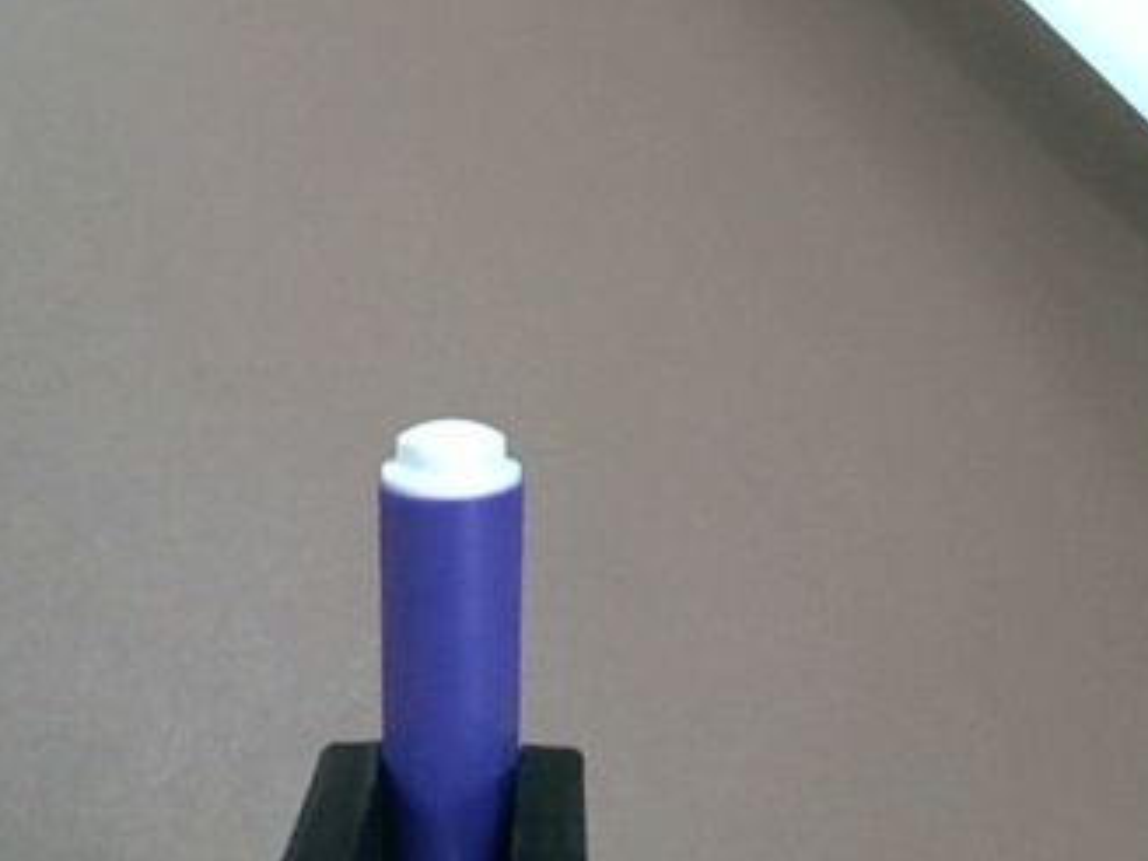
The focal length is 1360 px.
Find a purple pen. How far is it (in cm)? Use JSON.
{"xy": [456, 481], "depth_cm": 14.4}
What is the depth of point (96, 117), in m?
0.390
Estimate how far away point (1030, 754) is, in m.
0.345
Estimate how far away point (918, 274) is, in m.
0.434
